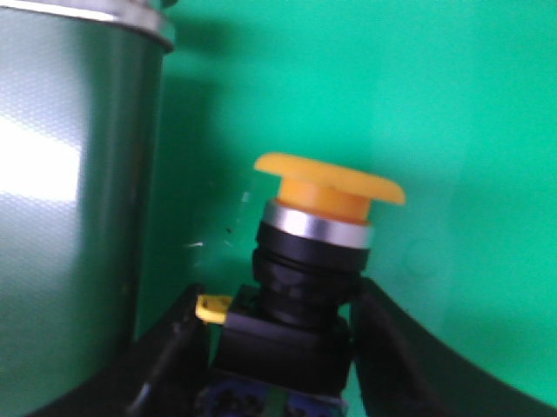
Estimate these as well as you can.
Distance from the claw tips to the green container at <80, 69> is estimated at 7.8 centimeters.
